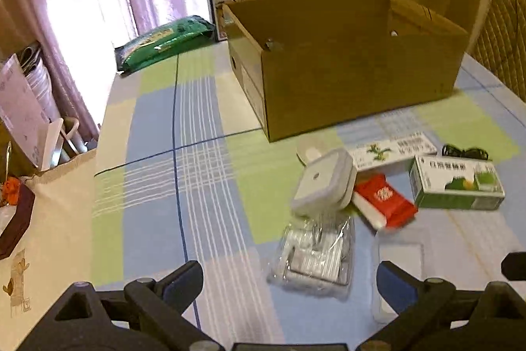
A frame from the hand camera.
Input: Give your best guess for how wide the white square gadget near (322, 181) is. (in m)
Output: 0.060 m.
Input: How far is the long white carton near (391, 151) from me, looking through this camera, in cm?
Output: 32.8 cm.
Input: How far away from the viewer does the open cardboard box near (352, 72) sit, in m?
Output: 0.330 m.
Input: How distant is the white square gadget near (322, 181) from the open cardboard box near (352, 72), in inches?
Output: 6.1 in.
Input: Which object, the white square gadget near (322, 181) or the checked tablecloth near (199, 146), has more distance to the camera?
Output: The checked tablecloth.
